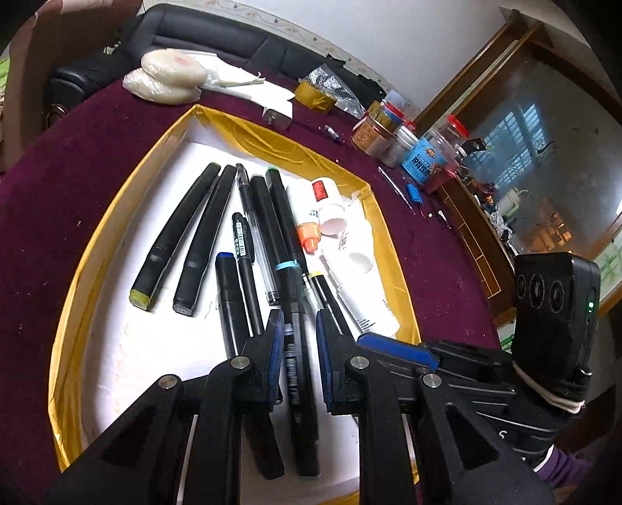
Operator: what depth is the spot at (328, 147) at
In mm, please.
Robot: 402 mm.
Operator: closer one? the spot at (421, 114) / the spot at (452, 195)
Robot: The spot at (452, 195).
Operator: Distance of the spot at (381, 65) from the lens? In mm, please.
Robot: 1269 mm.
